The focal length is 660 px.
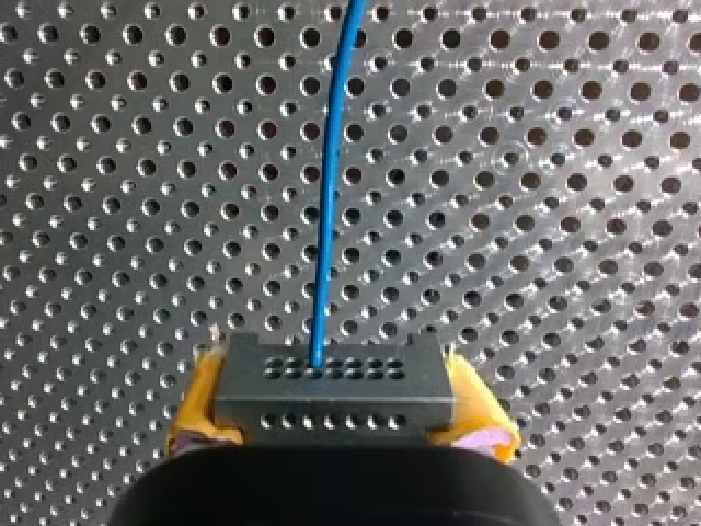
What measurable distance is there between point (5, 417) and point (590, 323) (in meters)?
0.33

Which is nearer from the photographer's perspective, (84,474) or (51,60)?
(51,60)

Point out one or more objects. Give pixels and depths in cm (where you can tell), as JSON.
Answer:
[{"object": "dark grey connector", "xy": [336, 380], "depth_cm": 11.2}, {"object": "blue cable", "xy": [329, 165]}]

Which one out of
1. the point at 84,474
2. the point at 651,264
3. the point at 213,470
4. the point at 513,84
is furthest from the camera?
the point at 84,474

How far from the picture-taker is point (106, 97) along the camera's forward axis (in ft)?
1.00

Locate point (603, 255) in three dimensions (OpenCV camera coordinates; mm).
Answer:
(118, -3, 313)

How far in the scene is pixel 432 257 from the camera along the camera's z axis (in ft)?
1.07

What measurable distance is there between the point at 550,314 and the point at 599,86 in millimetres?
107

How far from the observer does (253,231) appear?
0.33 m

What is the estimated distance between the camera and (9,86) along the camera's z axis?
12.13 inches

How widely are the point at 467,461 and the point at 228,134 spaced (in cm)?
25.6

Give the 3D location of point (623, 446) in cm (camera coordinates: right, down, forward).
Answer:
(14.3, 9.6, 35.1)

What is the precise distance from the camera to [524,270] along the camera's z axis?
1.047 feet

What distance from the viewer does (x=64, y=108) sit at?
31.0 cm

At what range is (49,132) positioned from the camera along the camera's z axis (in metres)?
0.31

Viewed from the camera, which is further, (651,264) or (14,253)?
(14,253)

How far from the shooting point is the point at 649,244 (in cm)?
30.9

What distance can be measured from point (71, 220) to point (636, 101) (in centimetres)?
27.0
